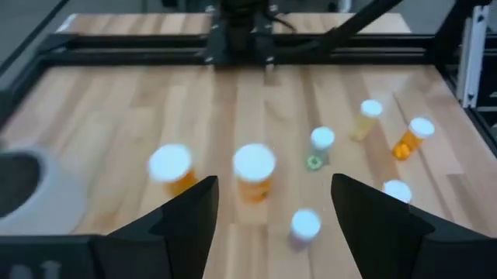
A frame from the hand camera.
If this image had been mistakenly mirrored left-to-right, on which side of the white cap @ <254, 159> would the small white-capped bottle @ <371, 108> appear, right or left? left
Shifting the gripper to the camera's right: is that moving closer to the small white-capped bottle @ <371, 108>? yes
If you crop this photo from the top edge downward, is the white cap @ <254, 159> the last of the two to be cut away, compared with the small white-capped bottle @ <371, 108>? yes
